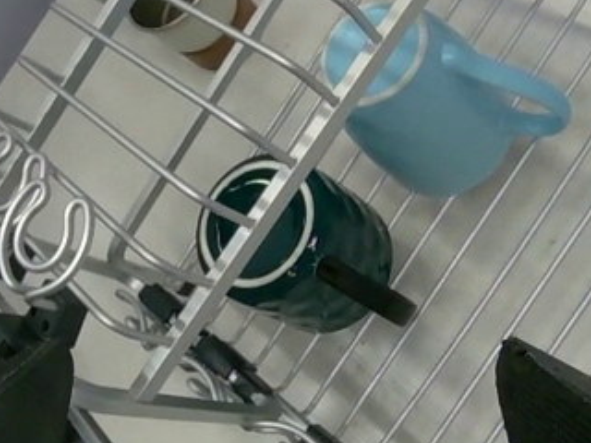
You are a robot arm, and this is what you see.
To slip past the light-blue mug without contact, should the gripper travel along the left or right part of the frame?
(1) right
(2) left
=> (2) left
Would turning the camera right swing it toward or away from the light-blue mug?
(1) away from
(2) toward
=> (2) toward
